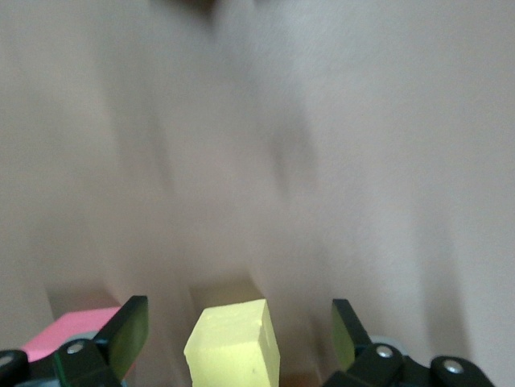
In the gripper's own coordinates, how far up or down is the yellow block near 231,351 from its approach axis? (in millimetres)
down 51 mm
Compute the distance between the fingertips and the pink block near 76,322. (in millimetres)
199 mm
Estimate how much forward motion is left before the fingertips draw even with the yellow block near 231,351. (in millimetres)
50 mm
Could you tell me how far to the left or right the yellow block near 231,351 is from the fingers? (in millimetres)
left 10 mm
